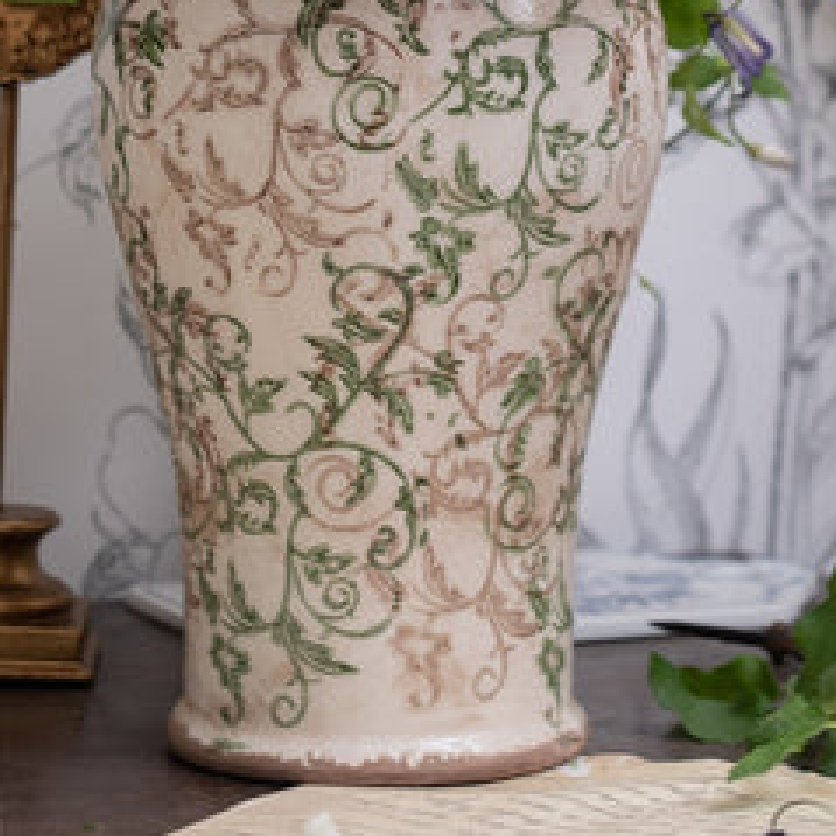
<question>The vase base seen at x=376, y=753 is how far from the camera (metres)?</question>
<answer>1.33</answer>
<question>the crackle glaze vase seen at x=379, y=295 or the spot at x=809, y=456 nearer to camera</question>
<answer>crackle glaze vase seen at x=379, y=295</answer>
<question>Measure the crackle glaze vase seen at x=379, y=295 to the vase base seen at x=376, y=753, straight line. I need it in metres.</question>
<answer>0.15</answer>
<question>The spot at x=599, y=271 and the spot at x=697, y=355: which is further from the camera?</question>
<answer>spot at x=697, y=355</answer>
